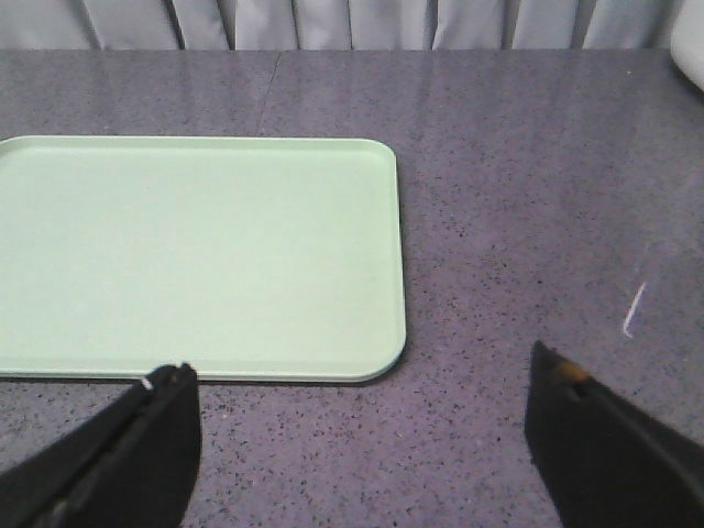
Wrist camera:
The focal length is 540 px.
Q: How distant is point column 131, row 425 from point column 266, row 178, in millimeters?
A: Close to 404 millimeters.
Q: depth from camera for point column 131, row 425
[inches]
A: Estimated at 3.5 inches.
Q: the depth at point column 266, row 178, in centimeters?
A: I'd say 47.9 centimeters.
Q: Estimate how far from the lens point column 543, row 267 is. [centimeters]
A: Around 39.6 centimeters.
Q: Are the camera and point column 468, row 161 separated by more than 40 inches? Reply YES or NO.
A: NO
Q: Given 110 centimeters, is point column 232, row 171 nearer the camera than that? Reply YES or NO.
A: YES
